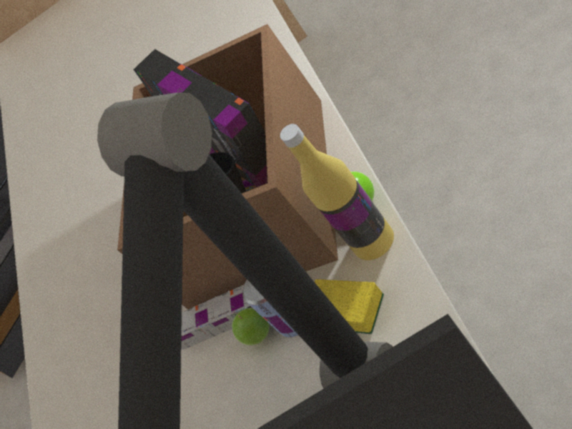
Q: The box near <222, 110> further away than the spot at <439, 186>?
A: no
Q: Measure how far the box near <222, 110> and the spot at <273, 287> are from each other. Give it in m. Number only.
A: 0.46
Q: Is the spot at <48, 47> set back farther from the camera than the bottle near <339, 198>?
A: yes
